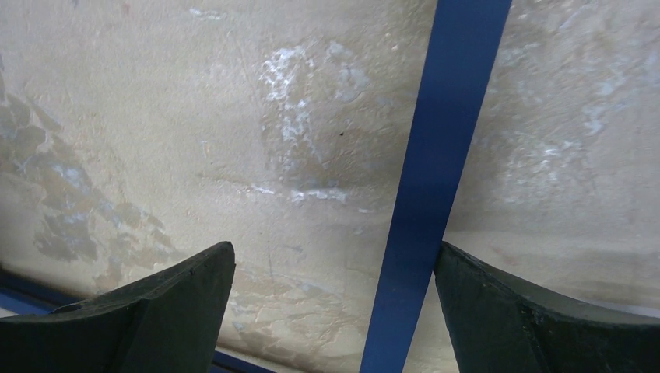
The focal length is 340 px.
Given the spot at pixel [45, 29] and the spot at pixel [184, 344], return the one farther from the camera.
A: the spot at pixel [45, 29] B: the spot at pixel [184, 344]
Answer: A
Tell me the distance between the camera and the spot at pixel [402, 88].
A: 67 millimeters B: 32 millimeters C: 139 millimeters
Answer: C
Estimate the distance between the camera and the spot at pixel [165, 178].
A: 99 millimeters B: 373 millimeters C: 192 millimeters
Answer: C
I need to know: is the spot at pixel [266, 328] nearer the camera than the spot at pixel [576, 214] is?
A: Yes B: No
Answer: B
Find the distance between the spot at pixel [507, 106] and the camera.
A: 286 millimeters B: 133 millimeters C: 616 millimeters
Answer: B
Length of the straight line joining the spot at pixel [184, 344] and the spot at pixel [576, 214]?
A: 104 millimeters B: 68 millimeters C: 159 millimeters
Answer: C
